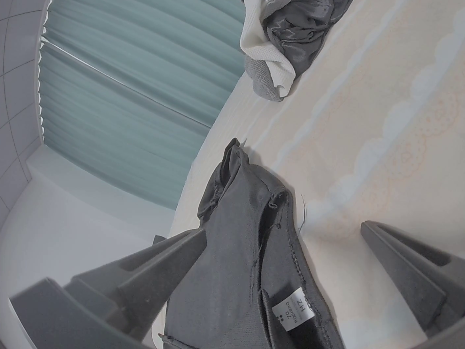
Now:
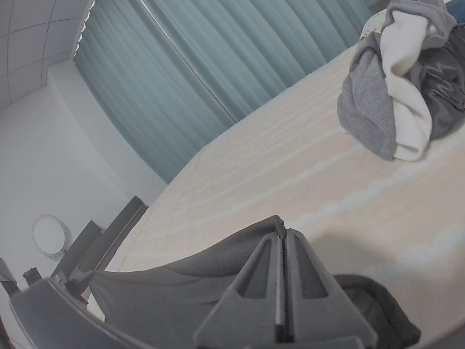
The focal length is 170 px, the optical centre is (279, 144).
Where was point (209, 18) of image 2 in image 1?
[147, 48]
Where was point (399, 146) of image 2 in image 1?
[278, 88]
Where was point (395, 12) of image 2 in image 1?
[245, 0]
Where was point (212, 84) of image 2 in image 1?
[176, 105]
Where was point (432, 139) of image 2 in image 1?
[301, 72]
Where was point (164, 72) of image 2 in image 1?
[129, 114]
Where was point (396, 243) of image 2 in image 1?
[277, 147]
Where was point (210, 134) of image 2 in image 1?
[194, 149]
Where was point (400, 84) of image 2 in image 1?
[254, 50]
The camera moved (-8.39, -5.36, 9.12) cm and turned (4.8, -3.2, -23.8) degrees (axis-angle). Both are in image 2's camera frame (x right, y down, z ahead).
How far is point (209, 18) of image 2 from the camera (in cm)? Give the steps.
Match in image 1: (147, 48)
Lens distortion: too large to triangulate
Estimated depth ~ 118.4 cm
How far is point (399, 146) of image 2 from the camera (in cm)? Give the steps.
Match in image 1: (278, 88)
Lens distortion: too large to triangulate
Estimated depth ~ 15.5 cm
